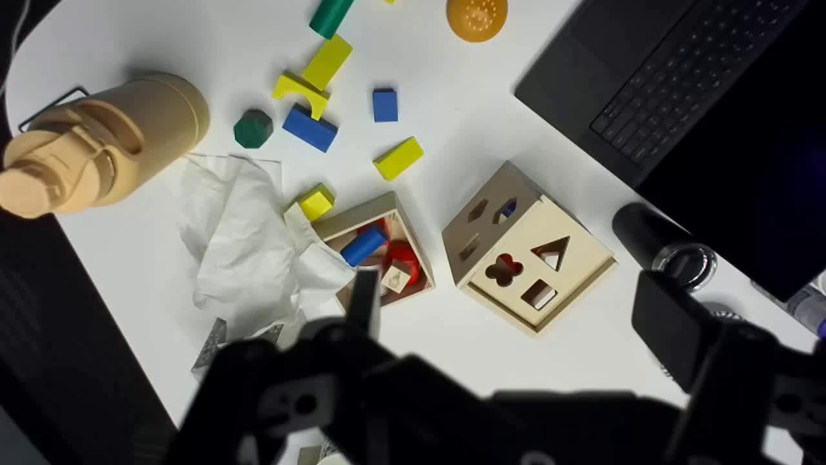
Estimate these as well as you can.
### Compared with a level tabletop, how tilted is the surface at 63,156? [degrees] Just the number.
34

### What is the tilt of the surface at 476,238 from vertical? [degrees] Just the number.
0

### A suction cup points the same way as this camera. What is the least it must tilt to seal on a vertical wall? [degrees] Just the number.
64

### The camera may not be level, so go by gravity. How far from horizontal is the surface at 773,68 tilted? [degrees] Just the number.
13

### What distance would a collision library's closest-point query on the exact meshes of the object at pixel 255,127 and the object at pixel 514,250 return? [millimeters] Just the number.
252

